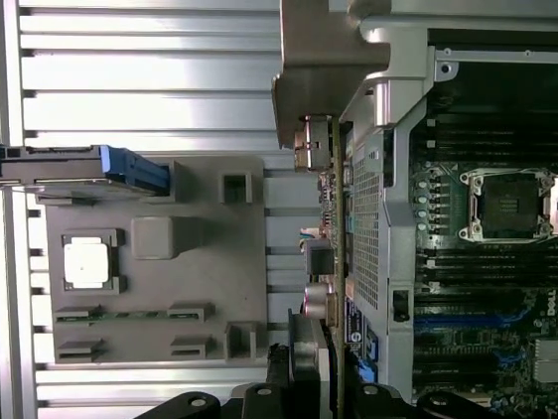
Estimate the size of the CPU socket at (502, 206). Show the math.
Real size ≈ 8.0 cm
Edge pixels: (469, 206), (549, 206)
Apparent size = 549 - 469 = 80 px
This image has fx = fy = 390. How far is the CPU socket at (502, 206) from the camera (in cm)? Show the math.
Distance from the camera = focal length × real size / apparent size = 390 × 8.0 / 80 = 39.0 cm
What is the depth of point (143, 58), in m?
0.39
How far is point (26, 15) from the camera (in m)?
0.39
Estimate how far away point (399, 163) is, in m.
0.25
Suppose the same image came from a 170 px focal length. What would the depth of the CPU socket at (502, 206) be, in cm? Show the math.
Distance from the camera = focal length × real size / apparent size = 170 × 8.0 / 80 = 17.0 cm
